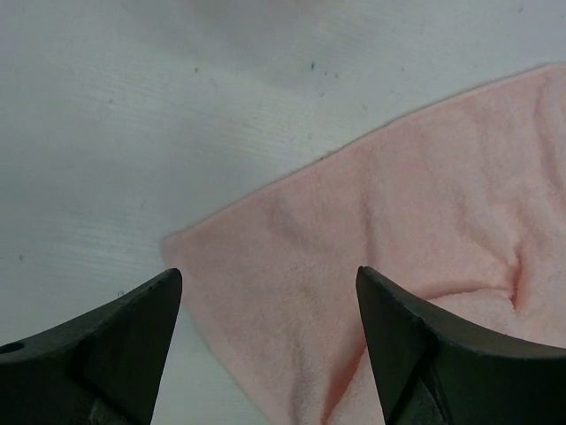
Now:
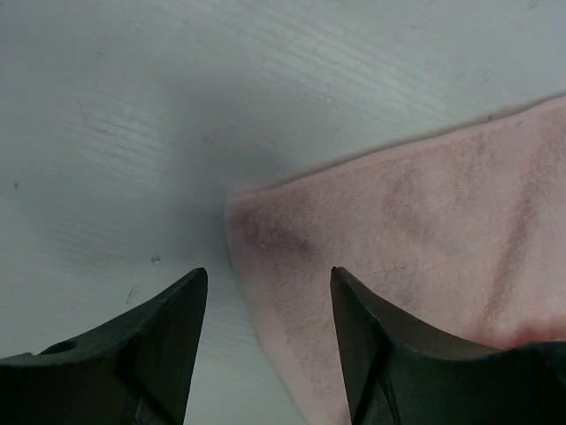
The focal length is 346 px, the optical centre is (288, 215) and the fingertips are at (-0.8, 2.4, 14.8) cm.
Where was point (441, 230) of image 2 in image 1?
[312, 236]
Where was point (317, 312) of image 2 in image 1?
[245, 313]
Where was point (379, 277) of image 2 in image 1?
[281, 277]
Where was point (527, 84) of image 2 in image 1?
[336, 135]
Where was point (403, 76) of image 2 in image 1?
[256, 145]
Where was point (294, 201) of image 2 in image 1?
[206, 234]
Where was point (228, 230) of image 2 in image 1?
[166, 263]
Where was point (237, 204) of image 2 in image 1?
[168, 243]
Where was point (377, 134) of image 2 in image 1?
[250, 182]
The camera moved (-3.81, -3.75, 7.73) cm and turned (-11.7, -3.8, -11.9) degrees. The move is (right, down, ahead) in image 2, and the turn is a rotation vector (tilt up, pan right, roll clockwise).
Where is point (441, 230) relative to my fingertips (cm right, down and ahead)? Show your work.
Match in image 1: (312, 236)
Lens distortion: small
With the camera's turn undone = (312, 236) rotated by (11.7, 3.8, 11.9) degrees = (338, 172)
Shift in x = 338 − 441 = -103 px
Pixels from centre = 338 − 288 = 50 px
Depth = (focal length × move right − pixels from centre × move ahead) ÷ shift = (346 × (-3.81) − 50 × 7.73) ÷ (-103) = (-1318.26 − 386.5) ÷ (-103) = -1704.76 ÷ (-103) = 16.6 cm
Right of the camera = (x − centre x) × depth ÷ focal length = (441 − 288) × 16.6 ÷ 346 = 7.3 cm
Down from the camera = (y − centre y) × depth ÷ focal length = (230 − 215) × 16.6 ÷ 346 = 0.7 cm
Offset = (right, down, depth) − fingertips = (7.3, 0.7, 16.6) − (-0.8, 2.4, 14.8) = (8.1, -1.7, 1.8) cm
Is that point where the fingertips would close? no
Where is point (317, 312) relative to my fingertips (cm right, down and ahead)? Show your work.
Match in image 1: (245, 313)
Lens distortion: small
With the camera's turn undone = (245, 313) rotated by (11.7, 3.8, 11.9) degrees = (258, 232)
Shift in y = 232 − 312 = -80 px
Pixels from centre = 232 − 215 = 17 px
Depth = (focal length × move down − pixels from centre × move ahead) ÷ shift = (346 × (-3.75) − 17 × 7.73) ÷ (-80) = (-1297.5 − 131.41) ÷ (-80) = -1428.91 ÷ (-80) = 17.9 cm
Right of the camera = (x − centre x) × depth ÷ focal length = (317 − 288) × 17.9 ÷ 346 = 1.5 cm
Down from the camera = (y − centre y) × depth ÷ focal length = (312 − 215) × 17.9 ÷ 346 = 5.0 cm
Offset = (right, down, depth) − fingertips = (1.5, 5.0, 17.9) − (-0.8, 2.4, 14.8) = (2.3, 2.6, 3.1) cm
Is that point where the fingertips would close? no
